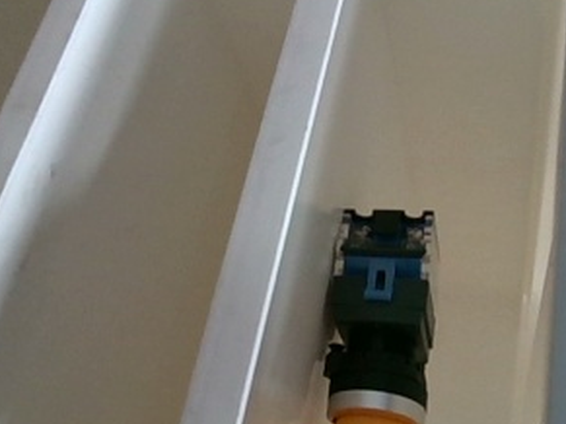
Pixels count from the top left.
Relative to the camera, the orange-capped push button seen at x=378, y=349 sits at a depth of 21.9 cm.
From the lens, pixel x=244, y=333 is about 15.1 cm away.
In the real scene, pixel x=500, y=214 and the orange-capped push button seen at x=378, y=349 are separated by 13.2 cm, point to point.
